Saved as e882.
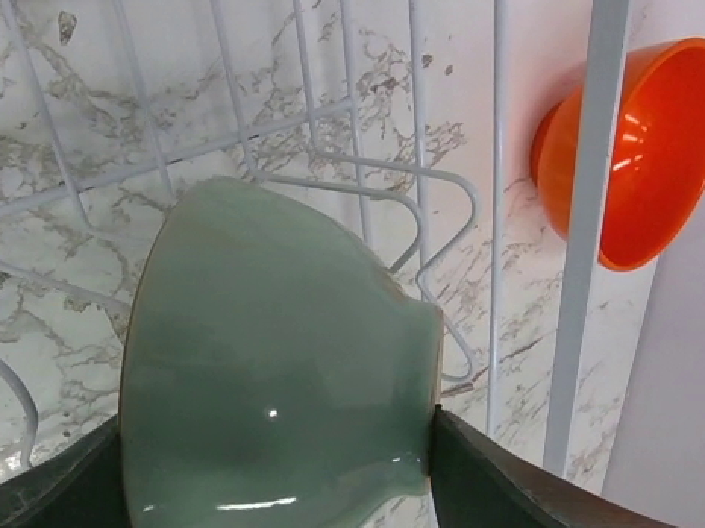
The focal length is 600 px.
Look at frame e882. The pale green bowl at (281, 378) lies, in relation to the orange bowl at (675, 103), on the left side of it in the image.
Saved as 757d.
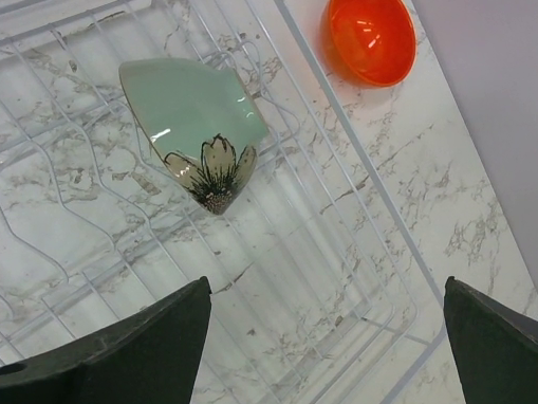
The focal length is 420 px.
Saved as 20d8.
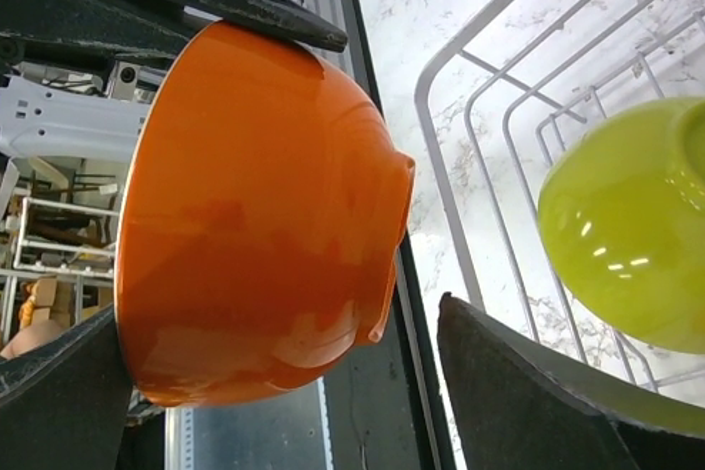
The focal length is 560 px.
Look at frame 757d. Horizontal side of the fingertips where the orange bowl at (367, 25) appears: right
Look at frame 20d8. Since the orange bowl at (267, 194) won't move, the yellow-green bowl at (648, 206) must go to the left in the image to meet it.
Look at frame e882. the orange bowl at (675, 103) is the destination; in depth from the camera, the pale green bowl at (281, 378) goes farther
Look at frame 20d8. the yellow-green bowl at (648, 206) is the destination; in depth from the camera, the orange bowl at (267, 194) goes farther
